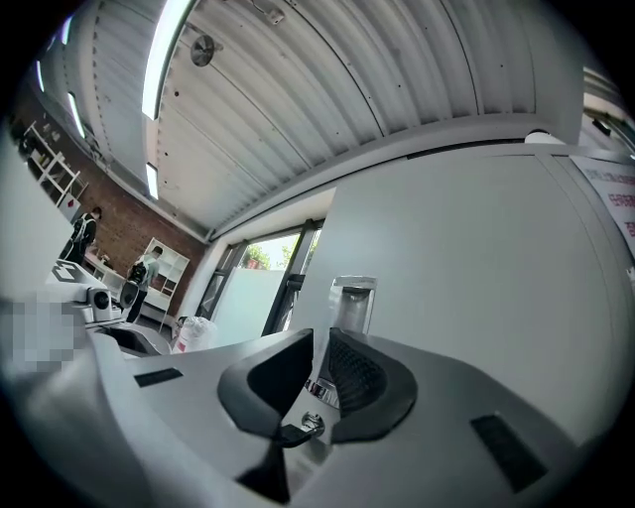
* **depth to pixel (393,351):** 2.7 inches
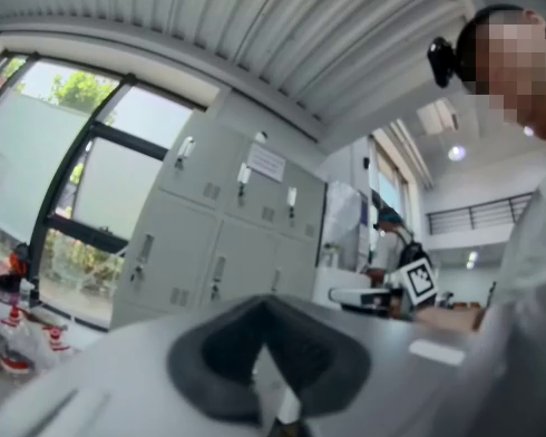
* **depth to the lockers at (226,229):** 27.4 inches
